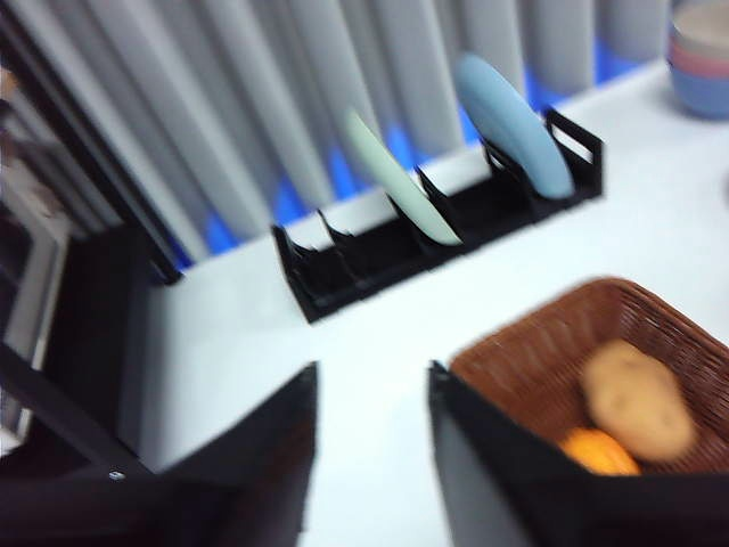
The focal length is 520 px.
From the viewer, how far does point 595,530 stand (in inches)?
2.07

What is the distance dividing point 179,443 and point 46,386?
20.9 centimetres

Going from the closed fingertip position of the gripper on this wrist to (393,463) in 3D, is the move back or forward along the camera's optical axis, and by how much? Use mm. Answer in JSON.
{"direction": "forward", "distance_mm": 341}

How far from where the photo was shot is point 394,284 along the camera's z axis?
64.5 centimetres

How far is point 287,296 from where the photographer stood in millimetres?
687

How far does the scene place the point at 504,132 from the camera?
1.892 feet

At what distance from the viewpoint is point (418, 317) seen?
0.596 metres

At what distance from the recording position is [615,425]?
38.3 cm

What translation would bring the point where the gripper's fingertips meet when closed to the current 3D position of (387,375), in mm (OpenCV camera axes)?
(15, 80, 416)

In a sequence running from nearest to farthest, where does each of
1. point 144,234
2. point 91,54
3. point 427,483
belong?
point 427,483 → point 91,54 → point 144,234

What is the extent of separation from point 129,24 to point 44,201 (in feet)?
0.768

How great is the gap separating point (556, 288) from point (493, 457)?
52.3cm

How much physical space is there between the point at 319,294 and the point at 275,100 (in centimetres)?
27.7

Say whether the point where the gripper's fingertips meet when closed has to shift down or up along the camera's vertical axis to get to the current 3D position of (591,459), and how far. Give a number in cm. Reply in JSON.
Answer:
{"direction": "down", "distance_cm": 10.3}

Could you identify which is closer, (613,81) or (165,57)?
(165,57)

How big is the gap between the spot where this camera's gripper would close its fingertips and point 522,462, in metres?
0.056

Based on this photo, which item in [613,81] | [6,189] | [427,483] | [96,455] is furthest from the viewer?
[613,81]

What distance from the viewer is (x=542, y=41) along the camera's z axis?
797mm

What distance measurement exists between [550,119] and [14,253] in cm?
64.2

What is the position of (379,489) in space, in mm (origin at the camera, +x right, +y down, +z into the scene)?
(6, 191, 460)

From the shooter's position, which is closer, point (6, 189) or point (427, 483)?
point (427, 483)

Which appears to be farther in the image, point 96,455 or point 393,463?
point 393,463

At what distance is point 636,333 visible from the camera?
465mm

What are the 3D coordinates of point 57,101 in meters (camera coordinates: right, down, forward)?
(-0.369, -0.202, 0.606)

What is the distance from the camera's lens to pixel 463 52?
77.0 cm

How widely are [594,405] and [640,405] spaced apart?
0.109 feet

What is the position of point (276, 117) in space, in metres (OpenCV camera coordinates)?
(-0.135, -0.218, 0.720)
